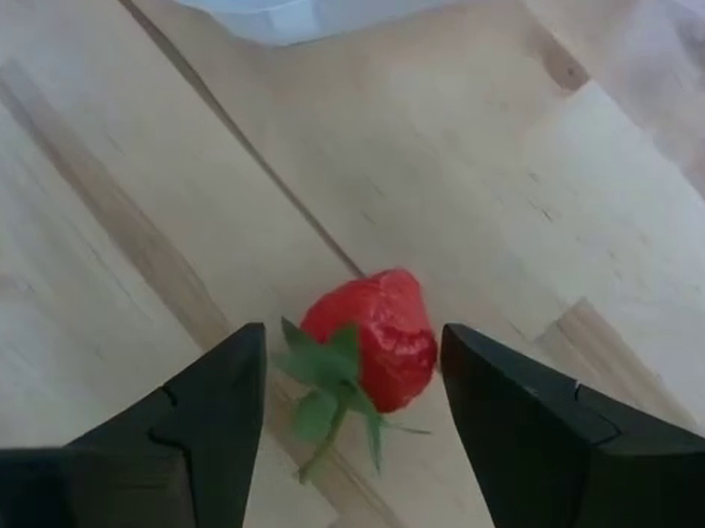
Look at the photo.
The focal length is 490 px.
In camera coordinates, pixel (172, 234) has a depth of 5 inches.
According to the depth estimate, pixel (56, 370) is 5 inches from the camera.
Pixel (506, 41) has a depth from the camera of 6 inches.
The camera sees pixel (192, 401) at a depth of 3 inches.
